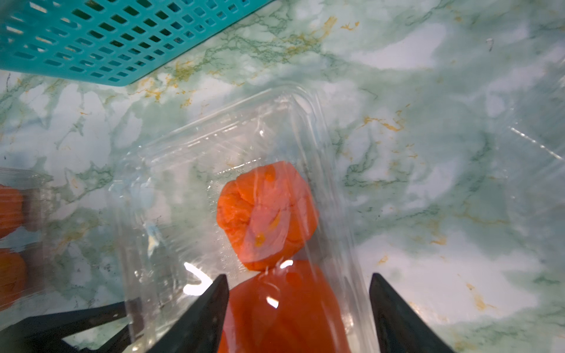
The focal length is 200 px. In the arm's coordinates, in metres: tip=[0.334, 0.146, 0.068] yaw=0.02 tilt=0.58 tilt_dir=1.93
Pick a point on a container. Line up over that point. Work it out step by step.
Container: at (171, 177)
Where the gripper would land: (296, 278)
Error right in the picture ~ -0.133 m
Error up in the picture ~ 0.053 m
Picture right, in the arm's axes = (cos(yaw), sin(yaw)) = (cos(0.02), sin(0.02)) = (1.000, 0.020)
Picture up, in the arm's axes = (-sin(yaw), cos(yaw)) = (-0.020, 1.000)
Move = error right * picture right + error up * picture up = -0.133 * (1.000, 0.020) + 0.053 * (-0.020, 1.000) = (-0.134, 0.050) m
Goal = tip + move = (0.334, 0.146) + (-0.134, 0.050) = (0.200, 0.196) m
Distance to move = sqrt((-0.134)**2 + 0.050**2) = 0.143 m
Lined up to begin with (within 0.02 m)? 0.143 >= 0.02, so no
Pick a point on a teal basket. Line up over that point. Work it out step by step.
Teal basket: at (103, 42)
Where the gripper would land: (296, 278)
Error right in the picture ~ -0.147 m
Error up in the picture ~ 0.143 m
Picture right, in the arm's axes = (cos(yaw), sin(yaw)) = (cos(0.02), sin(0.02)) = (1.000, 0.020)
Picture up, in the arm's axes = (-sin(yaw), cos(yaw)) = (-0.020, 1.000)
Move = error right * picture right + error up * picture up = -0.147 * (1.000, 0.020) + 0.143 * (-0.020, 1.000) = (-0.150, 0.140) m
Goal = tip + move = (0.334, 0.146) + (-0.150, 0.140) = (0.184, 0.286) m
Distance to move = sqrt((-0.150)**2 + 0.140**2) = 0.205 m
Lined up to begin with (within 0.02 m)? 0.205 >= 0.02, so no
